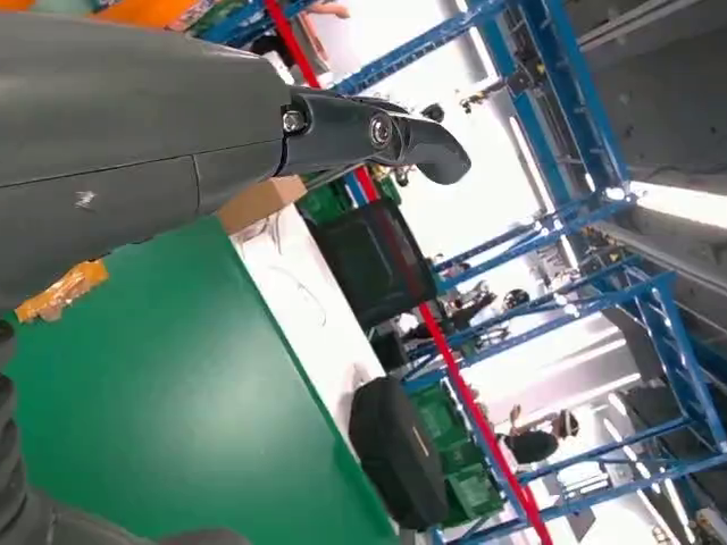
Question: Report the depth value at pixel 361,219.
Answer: 1740 millimeters

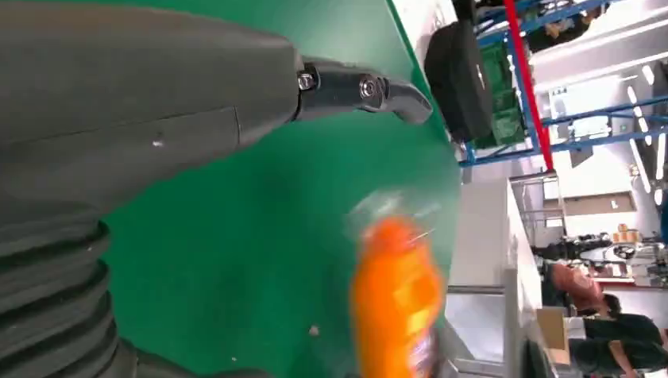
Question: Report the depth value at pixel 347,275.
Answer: 426 millimeters

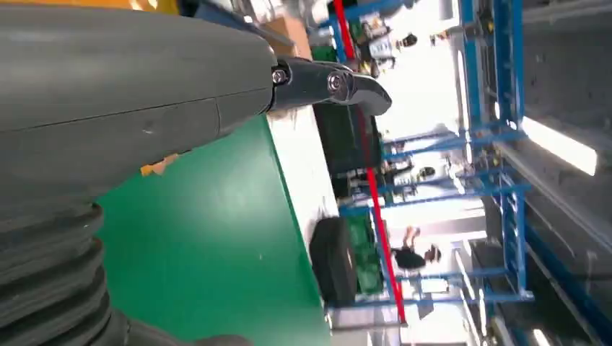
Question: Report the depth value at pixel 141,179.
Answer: 387 millimeters

